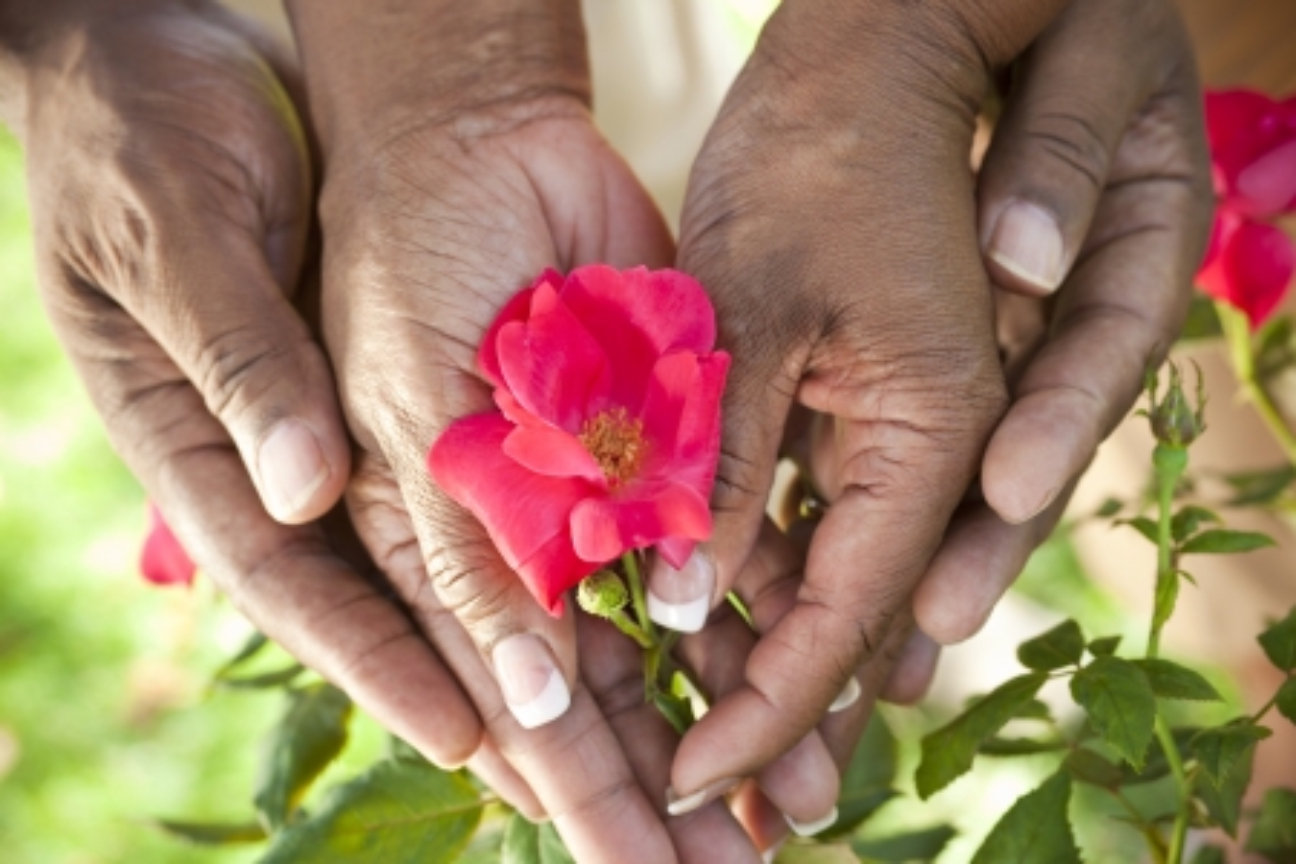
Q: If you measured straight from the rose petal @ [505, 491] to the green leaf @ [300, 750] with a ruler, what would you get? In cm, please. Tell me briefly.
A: Looks like 7.4 centimetres.
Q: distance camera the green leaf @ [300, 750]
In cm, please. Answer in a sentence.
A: I'd say 35.8 centimetres.
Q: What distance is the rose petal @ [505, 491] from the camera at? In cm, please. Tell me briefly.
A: Around 31.4 centimetres.
